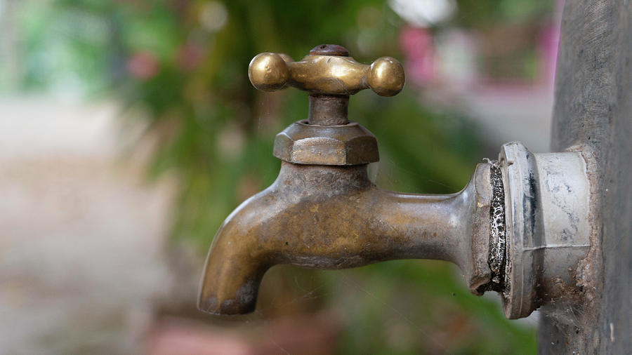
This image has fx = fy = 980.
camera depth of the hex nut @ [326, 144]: 12.9 in
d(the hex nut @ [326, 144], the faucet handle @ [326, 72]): 1.0 in
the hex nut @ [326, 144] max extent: 1.4 in
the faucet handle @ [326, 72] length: 2.0 in
